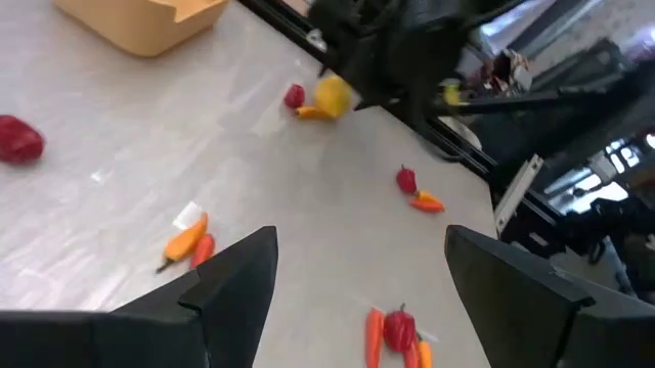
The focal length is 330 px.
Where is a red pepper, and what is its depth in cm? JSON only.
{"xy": [399, 320], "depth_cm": 32.2}
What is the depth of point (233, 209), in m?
0.320
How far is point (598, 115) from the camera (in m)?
0.527
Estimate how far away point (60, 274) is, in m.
0.221
